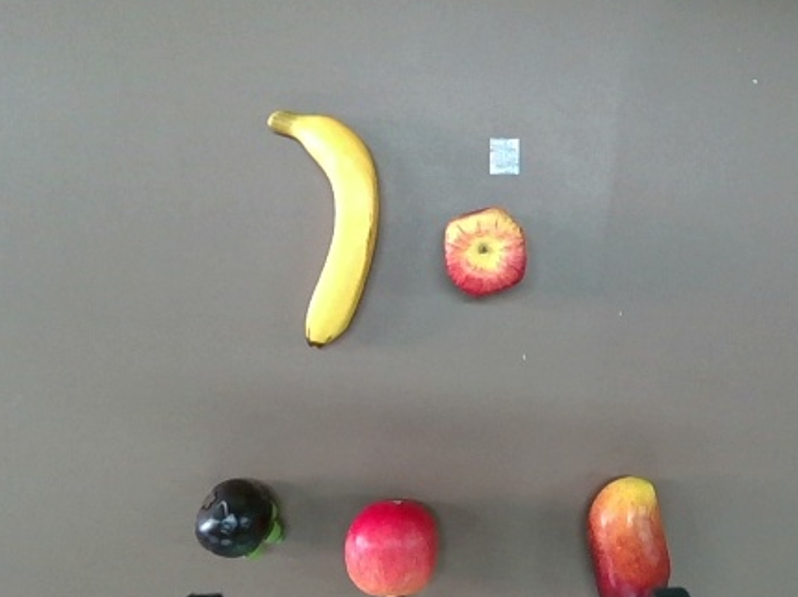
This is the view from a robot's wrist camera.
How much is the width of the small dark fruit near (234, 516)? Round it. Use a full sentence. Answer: The small dark fruit near (234, 516) is roughly 3 inches across.
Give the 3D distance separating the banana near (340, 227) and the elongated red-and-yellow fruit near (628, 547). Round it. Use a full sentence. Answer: Measured point to point, the banana and the elongated red-and-yellow fruit near (628, 547) are 14 inches apart.
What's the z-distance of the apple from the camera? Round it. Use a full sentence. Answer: The range from the camera to the apple is 22 inches.
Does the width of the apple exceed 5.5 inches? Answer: No.
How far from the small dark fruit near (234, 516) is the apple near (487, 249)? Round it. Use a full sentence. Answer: The segment joining the apple and the small dark fruit near (234, 516) has a length of 12 inches.
